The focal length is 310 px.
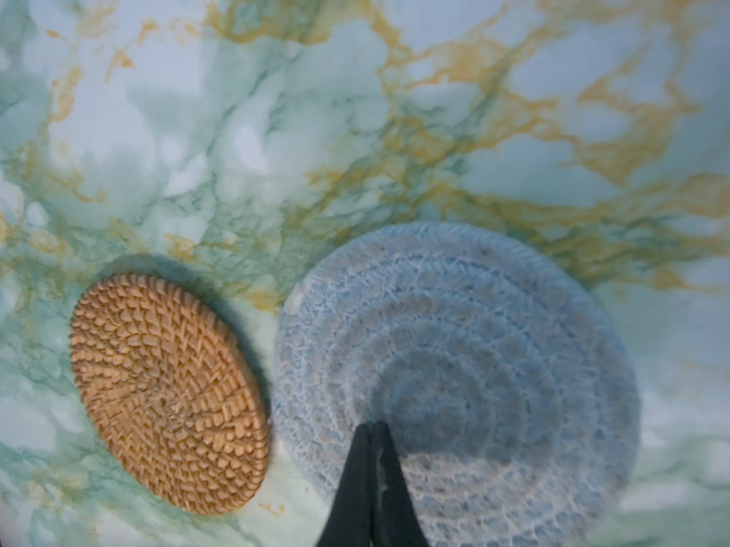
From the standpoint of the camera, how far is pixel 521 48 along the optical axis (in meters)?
0.067

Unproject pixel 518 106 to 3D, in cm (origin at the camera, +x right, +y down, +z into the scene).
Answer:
(3.6, -3.6, 7.0)

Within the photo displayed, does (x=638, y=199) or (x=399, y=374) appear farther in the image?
(x=399, y=374)

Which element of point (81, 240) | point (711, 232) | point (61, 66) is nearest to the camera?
point (711, 232)

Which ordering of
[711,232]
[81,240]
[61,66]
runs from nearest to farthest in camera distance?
1. [711,232]
2. [61,66]
3. [81,240]

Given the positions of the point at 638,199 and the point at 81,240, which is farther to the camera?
the point at 81,240

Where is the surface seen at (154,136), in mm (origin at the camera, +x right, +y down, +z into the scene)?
(-73, -44, 105)

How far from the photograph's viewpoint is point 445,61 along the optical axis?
0.072 meters

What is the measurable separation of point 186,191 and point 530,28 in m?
0.109

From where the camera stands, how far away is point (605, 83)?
0.064 metres

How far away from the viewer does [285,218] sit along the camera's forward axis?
0.317 feet

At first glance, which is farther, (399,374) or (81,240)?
(81,240)

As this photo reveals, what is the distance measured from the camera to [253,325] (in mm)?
112

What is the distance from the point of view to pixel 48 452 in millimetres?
189

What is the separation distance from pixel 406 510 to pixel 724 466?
0.081m

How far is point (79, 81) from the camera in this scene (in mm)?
110

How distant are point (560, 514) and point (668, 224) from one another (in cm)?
7.5

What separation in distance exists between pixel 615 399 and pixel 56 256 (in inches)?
8.40

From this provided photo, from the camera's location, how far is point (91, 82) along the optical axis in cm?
10.8

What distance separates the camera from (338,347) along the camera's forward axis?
0.095 metres

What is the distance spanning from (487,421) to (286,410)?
0.067 meters

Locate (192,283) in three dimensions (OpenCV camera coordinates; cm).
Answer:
(-6.5, 0.4, 11.6)

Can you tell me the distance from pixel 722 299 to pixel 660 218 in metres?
0.021
